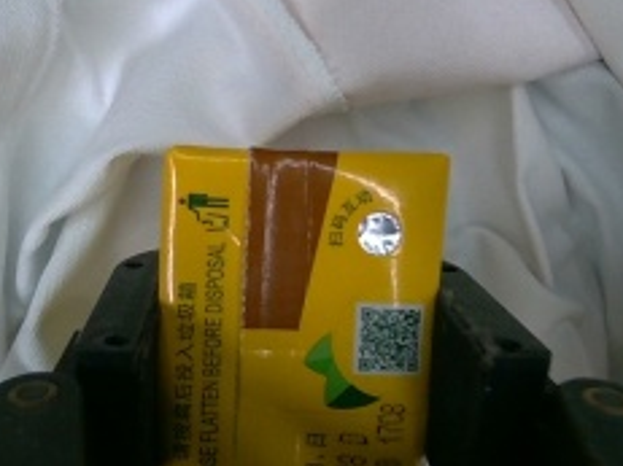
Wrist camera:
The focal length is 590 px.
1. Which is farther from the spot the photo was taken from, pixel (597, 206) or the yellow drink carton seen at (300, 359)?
pixel (597, 206)
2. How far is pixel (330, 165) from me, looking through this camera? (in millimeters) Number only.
84
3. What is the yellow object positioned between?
The two black gripper jaws
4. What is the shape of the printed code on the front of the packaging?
Square
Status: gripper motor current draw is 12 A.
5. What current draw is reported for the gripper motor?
12 A
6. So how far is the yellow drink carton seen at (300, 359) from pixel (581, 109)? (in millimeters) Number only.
136
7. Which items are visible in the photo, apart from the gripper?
A yellow carton and pale fabric
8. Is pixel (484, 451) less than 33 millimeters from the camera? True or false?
false
